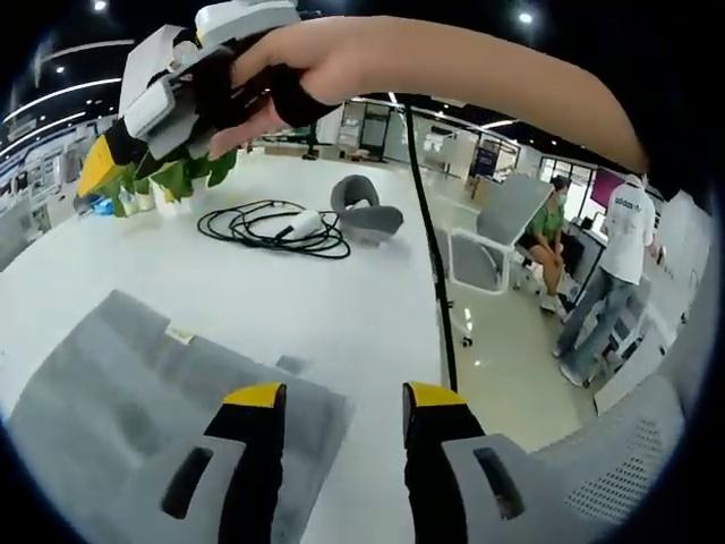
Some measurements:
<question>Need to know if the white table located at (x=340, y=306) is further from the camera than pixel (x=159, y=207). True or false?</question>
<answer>False</answer>
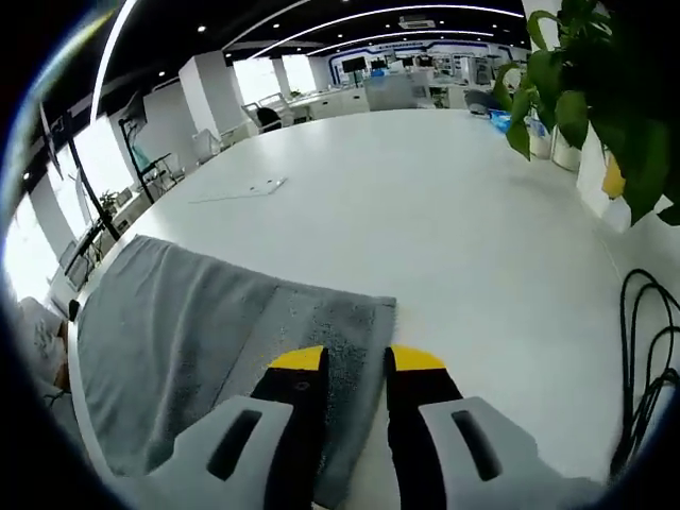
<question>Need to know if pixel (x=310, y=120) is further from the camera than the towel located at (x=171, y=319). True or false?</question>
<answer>True</answer>
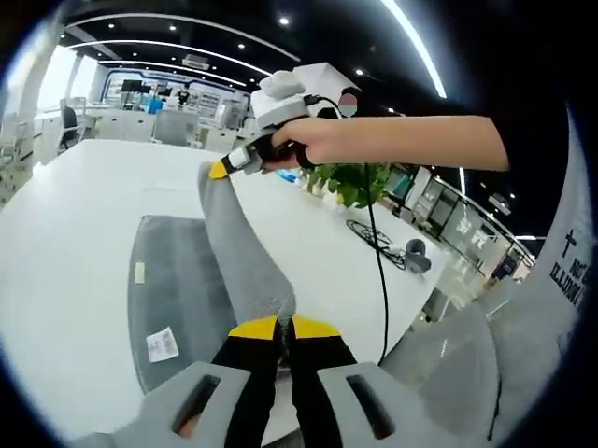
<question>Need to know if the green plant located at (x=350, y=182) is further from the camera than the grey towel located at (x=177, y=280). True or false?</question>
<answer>True</answer>
